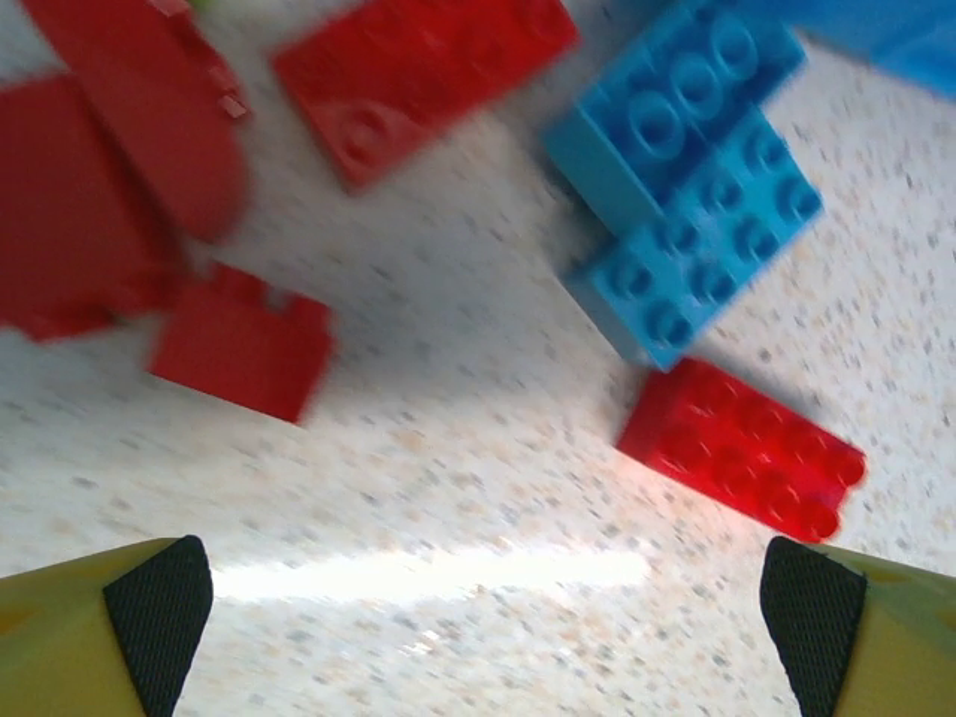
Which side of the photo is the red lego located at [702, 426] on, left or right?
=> right
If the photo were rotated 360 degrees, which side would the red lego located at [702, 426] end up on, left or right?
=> right
